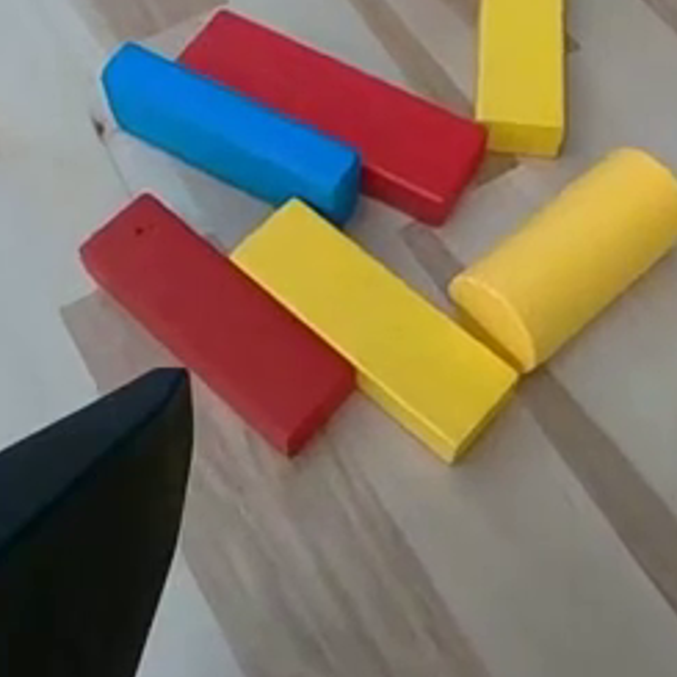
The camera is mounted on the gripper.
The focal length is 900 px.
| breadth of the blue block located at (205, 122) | 2.3 cm |
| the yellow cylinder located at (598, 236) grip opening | 2.8 cm |
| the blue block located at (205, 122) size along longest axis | 7.9 cm |
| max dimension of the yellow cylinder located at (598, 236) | 6.4 cm |
